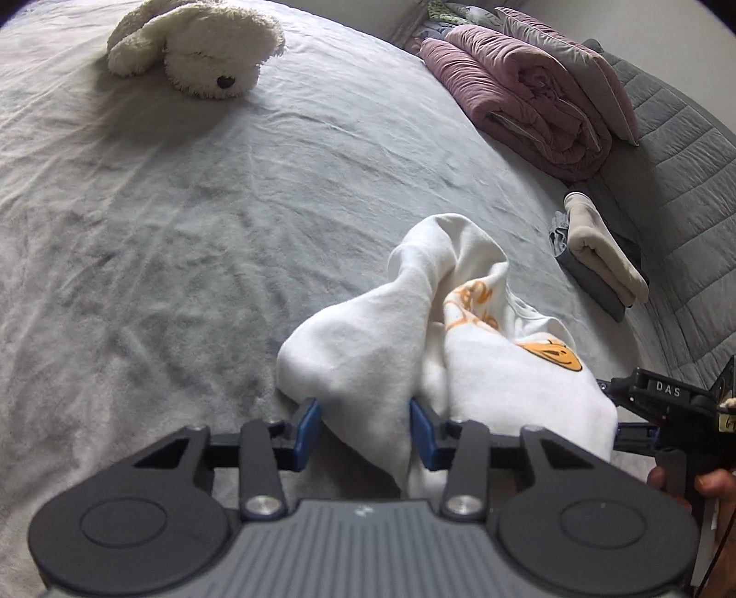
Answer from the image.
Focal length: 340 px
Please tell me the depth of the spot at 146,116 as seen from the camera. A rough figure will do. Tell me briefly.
It's roughly 23 cm from the lens.
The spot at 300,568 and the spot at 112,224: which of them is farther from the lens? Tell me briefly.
I'd go with the spot at 112,224.
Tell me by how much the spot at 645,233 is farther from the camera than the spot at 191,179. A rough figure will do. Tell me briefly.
49 cm, approximately.
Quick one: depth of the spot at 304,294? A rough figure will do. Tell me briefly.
About 21 cm.
